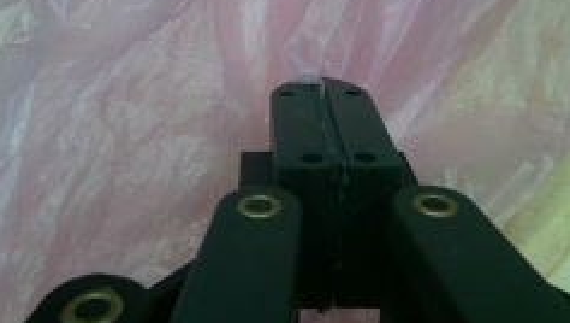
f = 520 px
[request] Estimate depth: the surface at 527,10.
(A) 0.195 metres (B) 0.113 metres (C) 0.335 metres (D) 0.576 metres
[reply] B
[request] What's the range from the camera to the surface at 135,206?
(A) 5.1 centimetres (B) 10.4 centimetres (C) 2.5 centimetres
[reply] B
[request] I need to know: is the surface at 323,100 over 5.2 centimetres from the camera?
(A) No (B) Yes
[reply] B
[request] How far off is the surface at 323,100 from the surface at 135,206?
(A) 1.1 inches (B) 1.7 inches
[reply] B
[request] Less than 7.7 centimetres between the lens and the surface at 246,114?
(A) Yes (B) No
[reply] B
